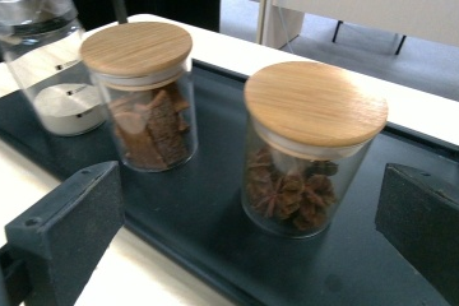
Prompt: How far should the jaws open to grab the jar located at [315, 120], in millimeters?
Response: 57 millimeters.

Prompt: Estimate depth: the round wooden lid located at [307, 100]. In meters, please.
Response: 0.129 meters.

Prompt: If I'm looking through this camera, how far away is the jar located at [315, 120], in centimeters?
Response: 11.8 centimeters.

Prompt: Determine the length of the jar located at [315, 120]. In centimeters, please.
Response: 10.3 centimeters.

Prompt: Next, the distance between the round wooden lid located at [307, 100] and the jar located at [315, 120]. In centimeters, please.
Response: 1.5 centimeters.

